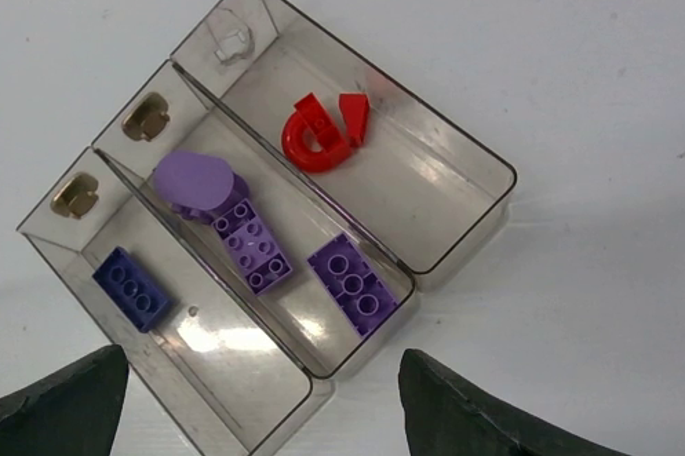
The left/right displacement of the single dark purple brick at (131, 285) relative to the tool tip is 106 millimeters to the left.
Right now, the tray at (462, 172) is 256 millimeters from the gripper tips.
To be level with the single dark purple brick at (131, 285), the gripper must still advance 179 millimeters.
